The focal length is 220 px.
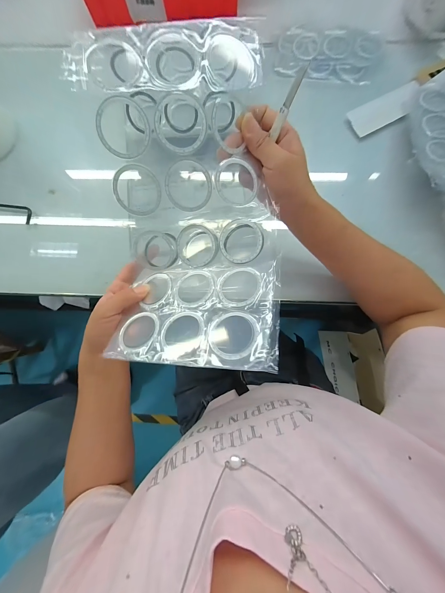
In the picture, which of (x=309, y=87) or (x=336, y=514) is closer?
(x=336, y=514)

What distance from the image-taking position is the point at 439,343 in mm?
231

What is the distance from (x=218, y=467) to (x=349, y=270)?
10.93 inches

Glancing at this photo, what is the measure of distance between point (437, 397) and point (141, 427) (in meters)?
1.180

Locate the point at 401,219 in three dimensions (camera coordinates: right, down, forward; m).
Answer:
(0.342, -0.148, 0.428)

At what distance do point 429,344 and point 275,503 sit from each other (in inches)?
8.46

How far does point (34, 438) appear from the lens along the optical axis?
513 millimetres

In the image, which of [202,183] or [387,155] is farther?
[387,155]

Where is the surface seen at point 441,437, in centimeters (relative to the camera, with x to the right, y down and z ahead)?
(17.4, 11.2, 17.8)

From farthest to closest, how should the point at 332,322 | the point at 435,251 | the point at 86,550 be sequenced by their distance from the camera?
the point at 332,322 → the point at 435,251 → the point at 86,550

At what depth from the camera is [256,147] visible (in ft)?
0.809

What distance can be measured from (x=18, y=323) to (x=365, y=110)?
137.5 centimetres

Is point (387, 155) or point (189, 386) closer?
point (387, 155)

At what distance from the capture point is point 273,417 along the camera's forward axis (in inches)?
10.00

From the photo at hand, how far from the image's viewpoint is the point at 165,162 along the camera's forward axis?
0.235 meters

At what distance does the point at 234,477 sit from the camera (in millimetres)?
201

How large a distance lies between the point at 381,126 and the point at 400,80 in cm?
10.8

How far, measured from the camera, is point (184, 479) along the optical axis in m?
0.218

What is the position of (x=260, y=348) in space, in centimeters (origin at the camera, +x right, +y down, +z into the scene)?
(3.5, 4.8, 20.6)

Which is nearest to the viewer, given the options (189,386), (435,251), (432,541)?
(432,541)

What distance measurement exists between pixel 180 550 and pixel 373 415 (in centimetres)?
19.9

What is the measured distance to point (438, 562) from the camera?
0.124m

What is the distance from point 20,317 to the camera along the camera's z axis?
97.8cm
